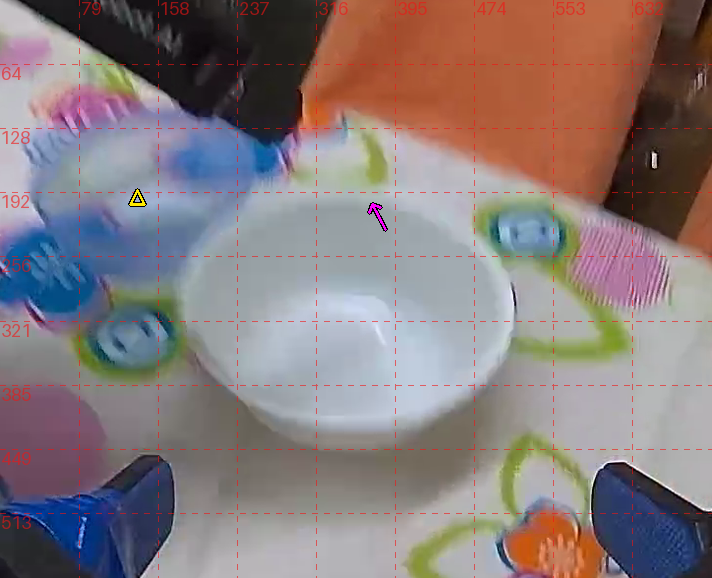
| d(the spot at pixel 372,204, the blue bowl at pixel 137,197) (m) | 0.128 |
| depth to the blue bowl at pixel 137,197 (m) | 0.347 |
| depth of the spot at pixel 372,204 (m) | 0.290 |
